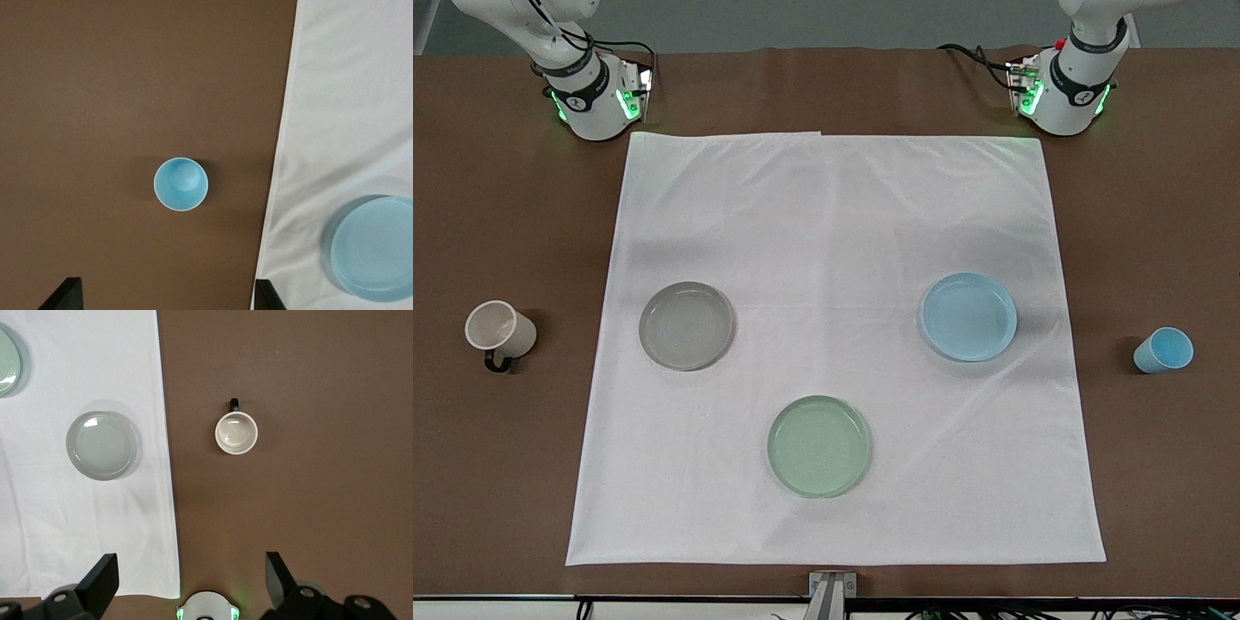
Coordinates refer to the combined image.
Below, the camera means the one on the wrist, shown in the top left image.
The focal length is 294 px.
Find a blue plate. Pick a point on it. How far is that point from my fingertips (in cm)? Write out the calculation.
Where the fingertips would meet: pixel (168, 295), depth ≈ 16.4 cm
Blue plate: pixel (380, 246), depth ≈ 49.4 cm
Forward = object depth - fingertip depth = 49.4 - 16.4 = 33.0 cm
Right of the fingertips ≈ 34.0 cm
Down from the fingertips ≈ 4.4 cm
Straight-line distance = √(forward² + right² + down²) = √(33.0² + 34.0² + 4.4²) = 47.6 cm
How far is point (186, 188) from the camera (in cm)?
48.5
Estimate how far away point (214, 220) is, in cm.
50.7
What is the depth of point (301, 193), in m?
0.490
